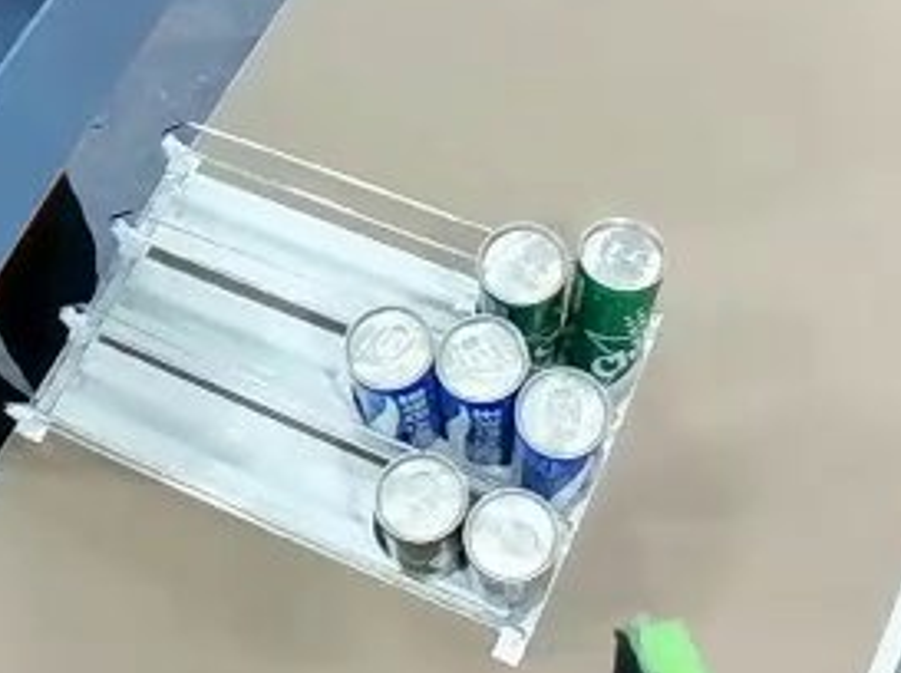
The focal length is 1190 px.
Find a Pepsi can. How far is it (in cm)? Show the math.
Location: (384, 341)
Edges: (352, 381), (434, 375)
Size in pixels = sqrt((434 - 352)**2 + (381 - 375)**2) = 82 px
Physical size ~ 4.6 cm
Depth = focal length * physical size / size in pixels = 1190 * 4.6 / 82 = 66.8 cm
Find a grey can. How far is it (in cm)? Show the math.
Location: (420, 496)
Edges: (374, 509), (463, 519)
Size in pixels = sqrt((463 - 374)**2 + (519 - 509)**2) = 90 px
Physical size ~ 4.9 cm
Depth = focal length * physical size / size in pixels = 1190 * 4.9 / 90 = 64.8 cm
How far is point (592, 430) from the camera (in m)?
0.625
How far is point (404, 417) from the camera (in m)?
0.698
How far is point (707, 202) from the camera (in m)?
0.820
